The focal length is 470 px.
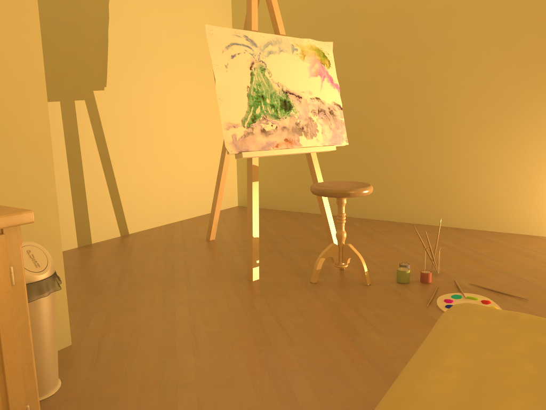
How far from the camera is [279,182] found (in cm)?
487

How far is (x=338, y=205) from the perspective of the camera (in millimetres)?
2672

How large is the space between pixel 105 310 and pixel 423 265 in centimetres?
180

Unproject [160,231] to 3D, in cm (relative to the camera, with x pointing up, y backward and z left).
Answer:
(-23, -403, 96)

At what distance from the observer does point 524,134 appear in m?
3.59

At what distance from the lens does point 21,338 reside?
109cm

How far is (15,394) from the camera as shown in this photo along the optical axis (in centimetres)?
108

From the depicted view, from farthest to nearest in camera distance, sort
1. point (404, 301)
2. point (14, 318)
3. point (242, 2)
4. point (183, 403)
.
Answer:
1. point (242, 2)
2. point (404, 301)
3. point (183, 403)
4. point (14, 318)

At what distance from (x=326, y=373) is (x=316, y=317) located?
1.62ft

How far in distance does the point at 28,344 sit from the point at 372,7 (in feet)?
12.7

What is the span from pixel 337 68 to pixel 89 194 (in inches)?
95.0

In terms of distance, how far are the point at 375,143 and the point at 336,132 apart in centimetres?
114

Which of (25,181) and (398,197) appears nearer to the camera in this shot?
(25,181)

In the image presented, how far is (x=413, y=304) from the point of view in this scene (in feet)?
7.70

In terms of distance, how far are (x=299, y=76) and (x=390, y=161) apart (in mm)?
1514

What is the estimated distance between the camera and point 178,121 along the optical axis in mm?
4348

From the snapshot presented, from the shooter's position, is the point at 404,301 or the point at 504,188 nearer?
the point at 404,301

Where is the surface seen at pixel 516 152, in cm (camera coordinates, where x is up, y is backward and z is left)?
(40, -364, -188)

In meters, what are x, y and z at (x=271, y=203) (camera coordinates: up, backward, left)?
(0.02, -4.96, 0.01)

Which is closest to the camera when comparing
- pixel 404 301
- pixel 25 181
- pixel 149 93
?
pixel 25 181

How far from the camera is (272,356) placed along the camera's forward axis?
186cm

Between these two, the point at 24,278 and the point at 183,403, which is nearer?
the point at 24,278

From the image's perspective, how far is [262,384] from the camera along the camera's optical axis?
166cm
